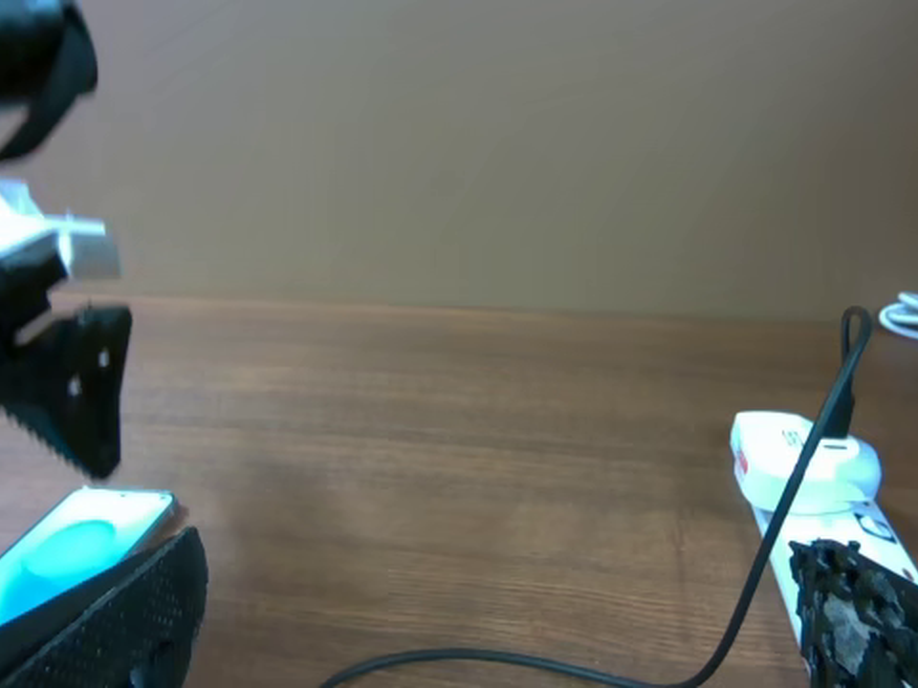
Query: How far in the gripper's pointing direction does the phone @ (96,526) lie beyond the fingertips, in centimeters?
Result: 19.5 centimeters.
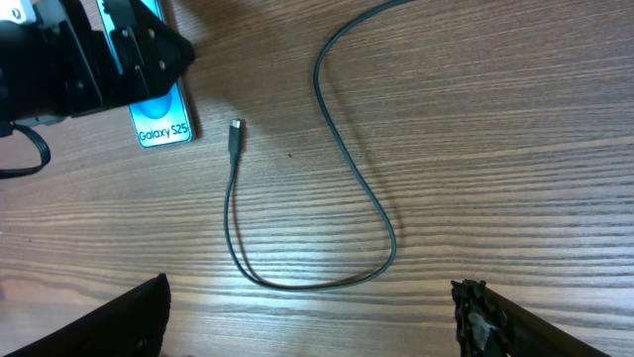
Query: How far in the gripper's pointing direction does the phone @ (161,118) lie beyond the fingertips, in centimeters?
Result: 22.1 centimeters.
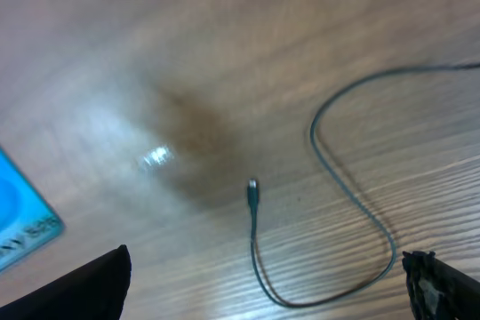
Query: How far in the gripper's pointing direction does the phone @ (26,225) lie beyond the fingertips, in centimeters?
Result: 9.6 centimeters.
